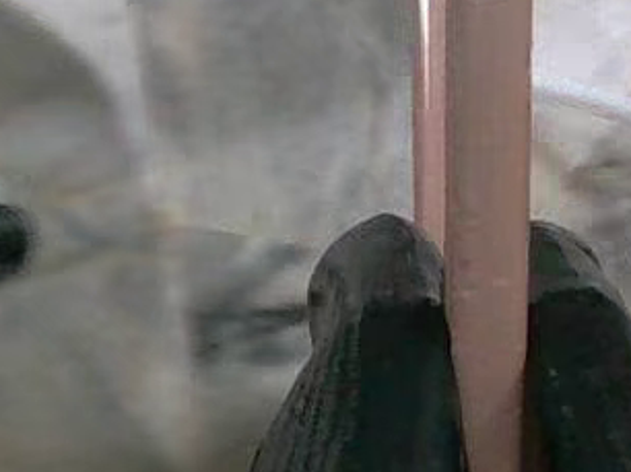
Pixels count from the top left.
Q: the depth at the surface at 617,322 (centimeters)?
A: 6.7
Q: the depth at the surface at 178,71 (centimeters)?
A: 74.2
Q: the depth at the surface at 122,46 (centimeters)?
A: 73.3
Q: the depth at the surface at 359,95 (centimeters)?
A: 77.7
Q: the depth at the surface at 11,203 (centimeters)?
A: 71.5
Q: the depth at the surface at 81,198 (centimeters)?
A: 72.5
